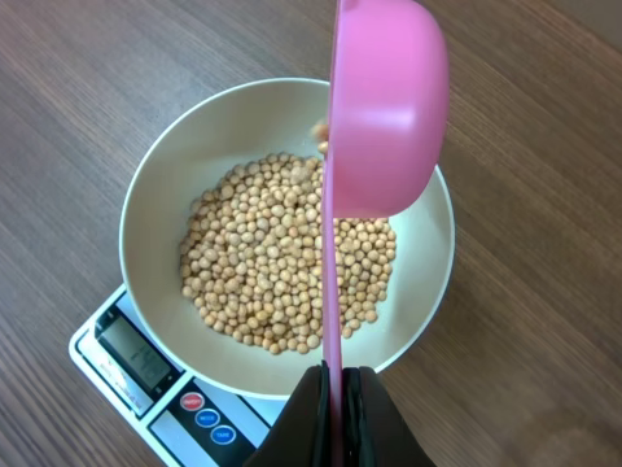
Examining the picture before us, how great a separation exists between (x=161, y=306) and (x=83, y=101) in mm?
224

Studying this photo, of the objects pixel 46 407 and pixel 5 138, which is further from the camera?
pixel 5 138

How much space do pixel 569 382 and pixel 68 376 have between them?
1.133 ft

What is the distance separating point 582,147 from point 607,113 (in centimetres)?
4.2

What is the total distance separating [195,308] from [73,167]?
0.567ft

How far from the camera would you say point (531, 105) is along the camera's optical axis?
0.339m

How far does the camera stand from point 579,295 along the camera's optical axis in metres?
0.295

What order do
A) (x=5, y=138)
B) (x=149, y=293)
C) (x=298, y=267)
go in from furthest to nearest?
(x=5, y=138) > (x=298, y=267) > (x=149, y=293)

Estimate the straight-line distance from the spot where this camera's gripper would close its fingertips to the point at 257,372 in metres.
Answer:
0.132

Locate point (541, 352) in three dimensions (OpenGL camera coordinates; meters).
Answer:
(0.164, -0.084, -0.286)

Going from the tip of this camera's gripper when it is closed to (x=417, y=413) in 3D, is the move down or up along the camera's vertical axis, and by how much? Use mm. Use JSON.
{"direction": "down", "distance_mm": 87}

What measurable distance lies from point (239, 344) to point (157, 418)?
80mm

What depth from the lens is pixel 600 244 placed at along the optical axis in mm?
305

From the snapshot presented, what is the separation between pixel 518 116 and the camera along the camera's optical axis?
33.7 centimetres

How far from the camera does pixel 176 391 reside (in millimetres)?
273

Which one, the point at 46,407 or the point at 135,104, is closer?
the point at 46,407

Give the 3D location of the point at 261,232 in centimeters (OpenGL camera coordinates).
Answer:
(-2.9, 0.0, -25.6)

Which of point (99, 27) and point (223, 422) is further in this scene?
point (99, 27)

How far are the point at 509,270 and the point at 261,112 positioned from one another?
21.0 cm

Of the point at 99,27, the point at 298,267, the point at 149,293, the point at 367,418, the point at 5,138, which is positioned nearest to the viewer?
the point at 367,418

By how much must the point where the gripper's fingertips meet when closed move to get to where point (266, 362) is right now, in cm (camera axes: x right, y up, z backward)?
(-3.1, -3.6, -13.9)

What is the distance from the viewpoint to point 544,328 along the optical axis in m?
0.290

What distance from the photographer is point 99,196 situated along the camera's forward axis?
0.330 meters

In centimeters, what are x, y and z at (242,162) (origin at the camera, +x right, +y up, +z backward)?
(-4.3, 4.6, -27.7)

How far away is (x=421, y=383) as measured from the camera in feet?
0.931

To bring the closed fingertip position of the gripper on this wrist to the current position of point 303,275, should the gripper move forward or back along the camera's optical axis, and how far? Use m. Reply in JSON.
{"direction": "forward", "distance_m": 0.155}

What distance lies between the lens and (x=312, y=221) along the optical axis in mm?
259
